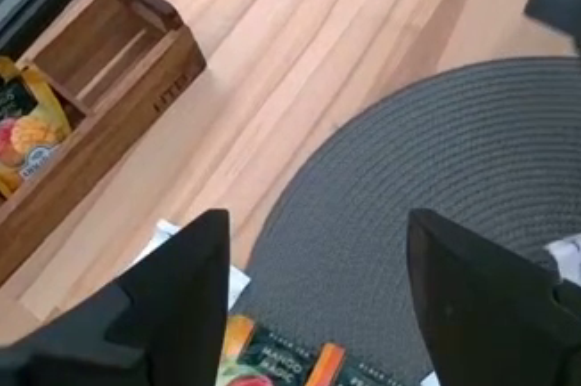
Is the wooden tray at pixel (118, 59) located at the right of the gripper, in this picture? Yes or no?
no
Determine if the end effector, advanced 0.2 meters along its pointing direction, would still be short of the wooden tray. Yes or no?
yes
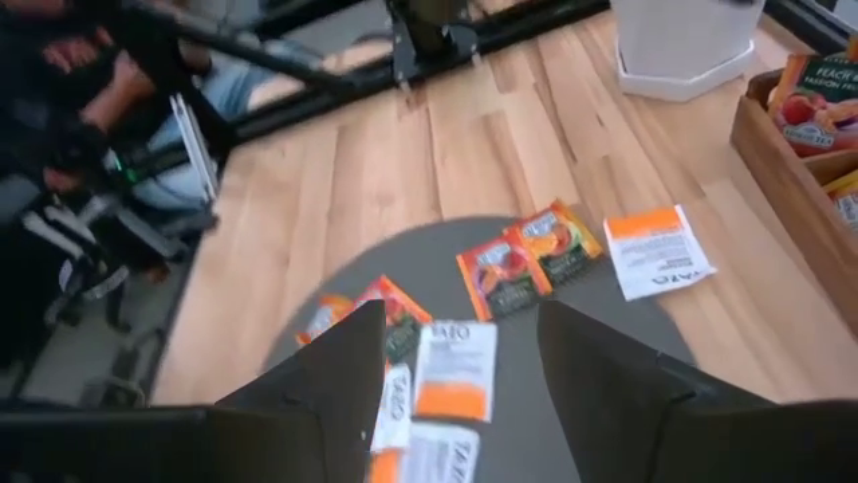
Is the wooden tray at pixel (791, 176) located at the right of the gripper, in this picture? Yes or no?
yes
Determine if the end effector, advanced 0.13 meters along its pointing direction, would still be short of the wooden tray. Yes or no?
yes
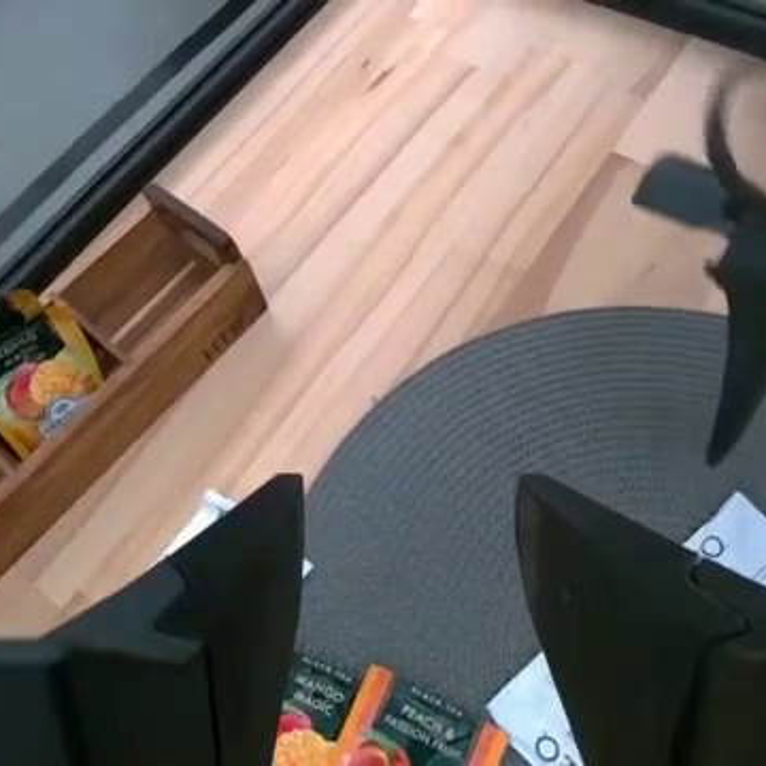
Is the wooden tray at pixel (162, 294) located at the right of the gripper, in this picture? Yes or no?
no
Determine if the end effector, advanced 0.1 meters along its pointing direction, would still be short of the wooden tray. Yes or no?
yes
